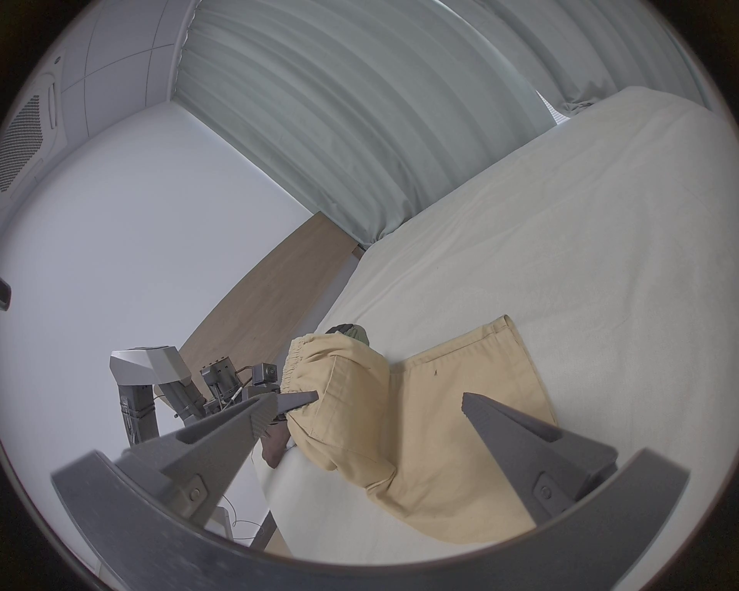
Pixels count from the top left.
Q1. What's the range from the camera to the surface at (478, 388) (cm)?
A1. 22.8 centimeters

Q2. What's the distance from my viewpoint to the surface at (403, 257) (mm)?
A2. 816 millimeters

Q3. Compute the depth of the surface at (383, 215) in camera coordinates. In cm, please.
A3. 128.9 centimeters

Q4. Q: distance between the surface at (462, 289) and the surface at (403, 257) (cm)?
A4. 44.9 centimeters

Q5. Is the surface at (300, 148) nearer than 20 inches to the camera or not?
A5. no

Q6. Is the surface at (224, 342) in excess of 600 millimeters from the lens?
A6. yes

